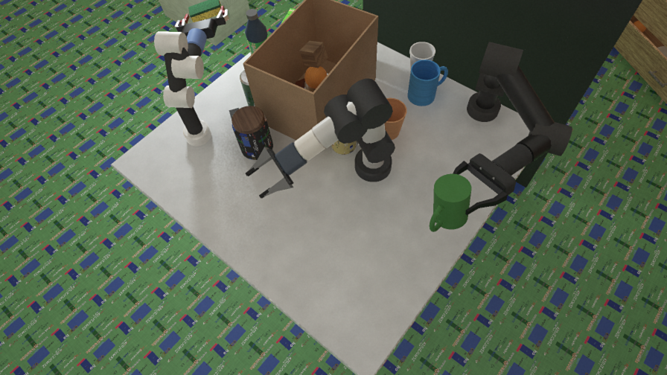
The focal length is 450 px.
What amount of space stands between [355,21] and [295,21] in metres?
0.157

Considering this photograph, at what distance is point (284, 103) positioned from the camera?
3.604 ft

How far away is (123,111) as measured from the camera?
225.8cm

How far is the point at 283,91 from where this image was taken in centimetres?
105.6

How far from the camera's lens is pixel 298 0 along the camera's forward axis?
264.3 centimetres

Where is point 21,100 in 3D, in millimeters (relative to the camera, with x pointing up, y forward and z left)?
(454, 2332, 1621)

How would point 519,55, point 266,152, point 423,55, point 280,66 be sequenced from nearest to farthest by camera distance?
point 519,55
point 266,152
point 280,66
point 423,55

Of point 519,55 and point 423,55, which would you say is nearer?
point 519,55

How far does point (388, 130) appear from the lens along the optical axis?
3.778ft

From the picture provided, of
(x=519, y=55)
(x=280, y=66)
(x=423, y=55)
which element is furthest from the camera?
(x=423, y=55)

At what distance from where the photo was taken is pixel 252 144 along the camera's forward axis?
112.1cm

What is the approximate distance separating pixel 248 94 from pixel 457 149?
571 mm

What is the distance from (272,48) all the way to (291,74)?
0.147 m

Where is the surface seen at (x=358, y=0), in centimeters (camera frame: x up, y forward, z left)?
(109.0, 261.7, -14.5)

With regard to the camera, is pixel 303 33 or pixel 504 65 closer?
pixel 504 65

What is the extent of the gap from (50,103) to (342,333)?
7.023ft

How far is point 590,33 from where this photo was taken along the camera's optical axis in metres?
1.279

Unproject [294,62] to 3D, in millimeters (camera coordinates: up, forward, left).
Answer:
(351, 1258, 109)

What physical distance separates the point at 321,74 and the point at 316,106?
14.8cm

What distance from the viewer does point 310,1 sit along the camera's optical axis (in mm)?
1190

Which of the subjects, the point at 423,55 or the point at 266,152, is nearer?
the point at 266,152

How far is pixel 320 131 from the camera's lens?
950 mm

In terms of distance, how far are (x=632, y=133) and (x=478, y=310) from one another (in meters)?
1.143
